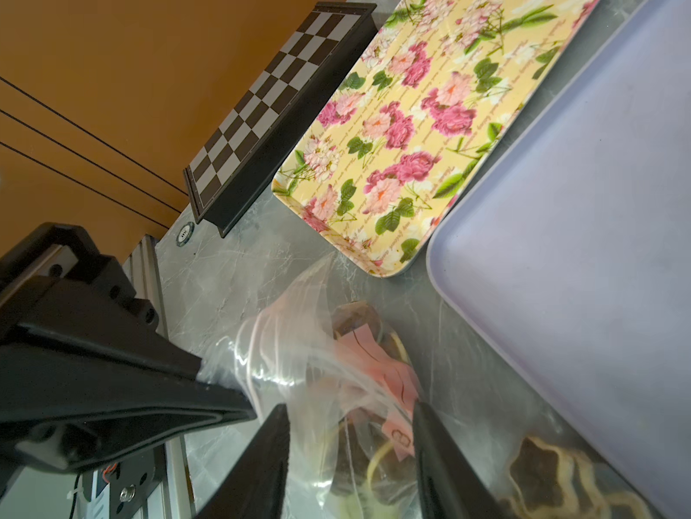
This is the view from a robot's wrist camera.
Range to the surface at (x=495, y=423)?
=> 15.3 centimeters
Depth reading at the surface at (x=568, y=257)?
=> 16.0 centimeters
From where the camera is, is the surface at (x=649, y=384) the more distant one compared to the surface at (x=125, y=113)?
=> no
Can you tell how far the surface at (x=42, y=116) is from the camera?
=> 41.2 centimeters
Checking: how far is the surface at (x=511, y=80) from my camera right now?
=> 22.5 centimeters
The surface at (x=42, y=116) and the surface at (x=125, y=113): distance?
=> 9.7 centimeters
